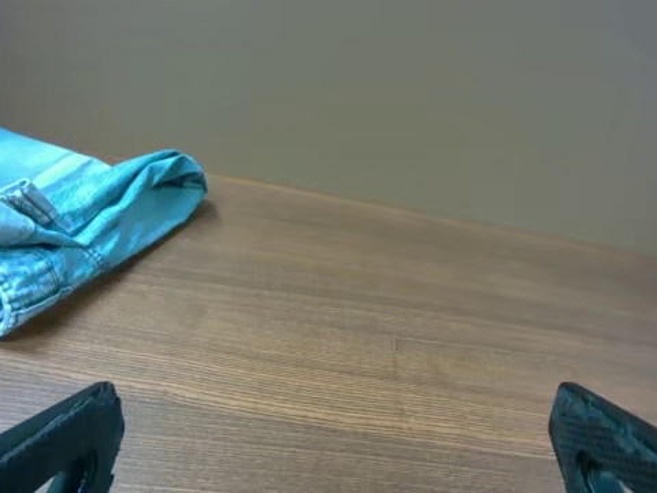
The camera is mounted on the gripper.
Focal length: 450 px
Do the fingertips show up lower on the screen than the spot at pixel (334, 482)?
no
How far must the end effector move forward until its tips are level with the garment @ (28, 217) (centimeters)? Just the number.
21.6
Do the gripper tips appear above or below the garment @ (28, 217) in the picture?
below
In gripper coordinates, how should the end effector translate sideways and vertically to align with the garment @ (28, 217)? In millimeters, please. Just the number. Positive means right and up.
[-219, -45]
